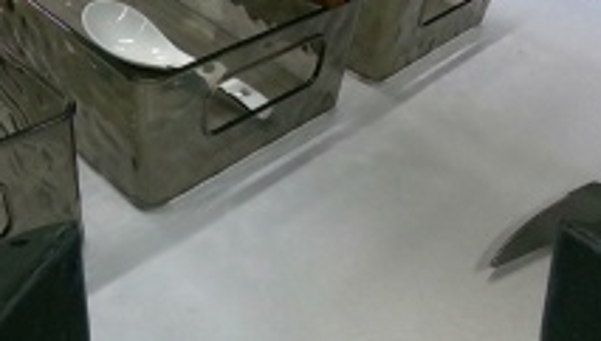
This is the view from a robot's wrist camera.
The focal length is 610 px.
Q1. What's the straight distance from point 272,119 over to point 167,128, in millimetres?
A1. 76mm.

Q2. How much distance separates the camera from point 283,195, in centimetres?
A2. 32cm.

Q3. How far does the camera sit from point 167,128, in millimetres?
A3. 266mm.

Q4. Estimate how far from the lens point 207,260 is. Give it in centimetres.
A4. 28cm.

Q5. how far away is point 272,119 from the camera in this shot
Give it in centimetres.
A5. 33cm.

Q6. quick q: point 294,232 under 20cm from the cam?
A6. No.

